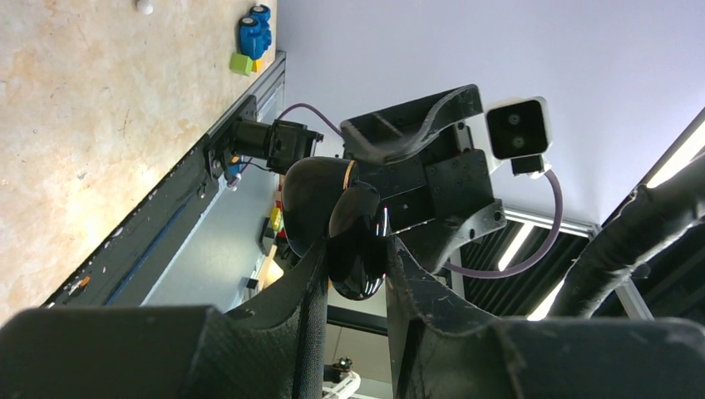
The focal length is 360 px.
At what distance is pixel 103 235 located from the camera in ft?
1.149

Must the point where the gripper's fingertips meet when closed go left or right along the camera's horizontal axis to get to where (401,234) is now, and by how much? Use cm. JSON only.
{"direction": "right", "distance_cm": 2.9}

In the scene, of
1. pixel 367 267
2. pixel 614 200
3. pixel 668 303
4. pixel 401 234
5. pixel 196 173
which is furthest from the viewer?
pixel 668 303

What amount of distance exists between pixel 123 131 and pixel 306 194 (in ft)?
0.983

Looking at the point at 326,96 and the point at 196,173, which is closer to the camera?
the point at 196,173

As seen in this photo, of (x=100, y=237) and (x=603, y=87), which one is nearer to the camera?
(x=100, y=237)

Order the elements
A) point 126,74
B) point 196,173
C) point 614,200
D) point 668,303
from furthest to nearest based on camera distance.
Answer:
1. point 668,303
2. point 614,200
3. point 196,173
4. point 126,74

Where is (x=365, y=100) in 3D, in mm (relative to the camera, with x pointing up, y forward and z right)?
(242, 876, 17)

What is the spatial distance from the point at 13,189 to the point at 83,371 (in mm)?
309

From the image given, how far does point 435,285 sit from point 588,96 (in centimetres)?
88.6

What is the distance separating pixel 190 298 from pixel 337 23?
616mm

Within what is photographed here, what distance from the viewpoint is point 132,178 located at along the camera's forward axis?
37.6 cm

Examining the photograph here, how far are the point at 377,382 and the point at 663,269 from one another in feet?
10.955

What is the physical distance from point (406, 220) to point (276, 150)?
36.5 centimetres

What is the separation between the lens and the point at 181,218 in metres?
0.494

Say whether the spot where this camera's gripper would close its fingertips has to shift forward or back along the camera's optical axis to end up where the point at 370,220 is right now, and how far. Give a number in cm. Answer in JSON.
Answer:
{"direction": "back", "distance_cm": 2.3}

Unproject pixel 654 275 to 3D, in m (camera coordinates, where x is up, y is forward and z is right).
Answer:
(-0.448, 2.091, 1.746)

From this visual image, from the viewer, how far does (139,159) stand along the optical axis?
1.252ft

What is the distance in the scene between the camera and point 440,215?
0.876 feet

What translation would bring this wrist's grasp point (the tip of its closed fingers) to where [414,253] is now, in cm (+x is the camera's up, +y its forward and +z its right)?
(-1.2, 6.4, 3.3)

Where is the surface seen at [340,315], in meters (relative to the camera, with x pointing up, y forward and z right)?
(-1.411, 4.371, -0.219)

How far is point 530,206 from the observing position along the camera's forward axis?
100.4cm

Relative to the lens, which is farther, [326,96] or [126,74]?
[326,96]

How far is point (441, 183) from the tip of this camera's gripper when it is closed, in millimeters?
136

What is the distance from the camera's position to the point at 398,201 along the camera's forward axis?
0.909 feet

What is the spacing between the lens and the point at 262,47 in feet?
1.885

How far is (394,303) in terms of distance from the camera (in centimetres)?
10.9
